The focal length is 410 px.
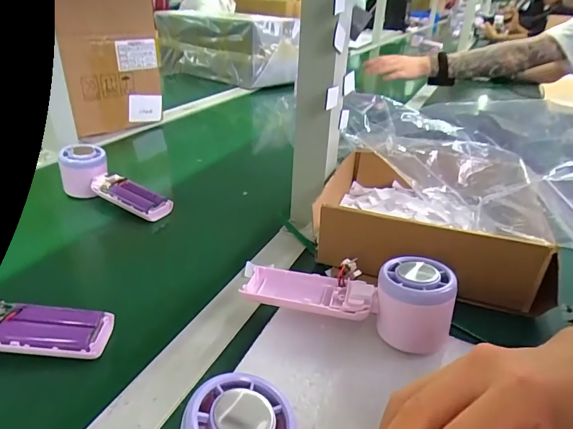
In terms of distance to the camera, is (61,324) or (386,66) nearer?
(61,324)

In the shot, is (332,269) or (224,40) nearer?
(332,269)

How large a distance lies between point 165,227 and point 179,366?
1.349 feet

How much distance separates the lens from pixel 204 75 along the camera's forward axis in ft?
3.99

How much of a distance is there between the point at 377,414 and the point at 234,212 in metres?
0.43

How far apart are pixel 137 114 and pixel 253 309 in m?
0.56

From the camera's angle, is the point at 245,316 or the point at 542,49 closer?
the point at 245,316

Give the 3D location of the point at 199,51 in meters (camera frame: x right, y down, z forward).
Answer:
(-0.261, -0.487, 1.231)

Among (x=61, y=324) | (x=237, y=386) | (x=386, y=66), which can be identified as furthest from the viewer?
(x=386, y=66)

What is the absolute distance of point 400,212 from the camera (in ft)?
1.51

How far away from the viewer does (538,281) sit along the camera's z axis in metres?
0.35

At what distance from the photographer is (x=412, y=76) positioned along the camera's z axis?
3.508ft

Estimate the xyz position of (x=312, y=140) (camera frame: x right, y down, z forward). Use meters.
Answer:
(0.027, -0.079, 0.443)

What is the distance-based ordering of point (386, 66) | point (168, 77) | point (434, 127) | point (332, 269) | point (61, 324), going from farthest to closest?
point (168, 77) → point (386, 66) → point (434, 127) → point (332, 269) → point (61, 324)

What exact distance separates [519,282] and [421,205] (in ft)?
0.49

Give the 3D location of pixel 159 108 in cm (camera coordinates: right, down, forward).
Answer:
(-24.9, -20.8, 80.9)

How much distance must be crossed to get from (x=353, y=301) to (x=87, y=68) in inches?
24.15

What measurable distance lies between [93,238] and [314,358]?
0.54 meters

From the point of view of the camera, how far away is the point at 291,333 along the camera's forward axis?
0.33 m

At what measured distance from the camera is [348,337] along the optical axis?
324 millimetres

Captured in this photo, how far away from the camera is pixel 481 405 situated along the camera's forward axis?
0.604 ft

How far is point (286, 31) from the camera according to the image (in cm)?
113.4

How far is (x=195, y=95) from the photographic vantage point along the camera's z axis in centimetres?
131.3
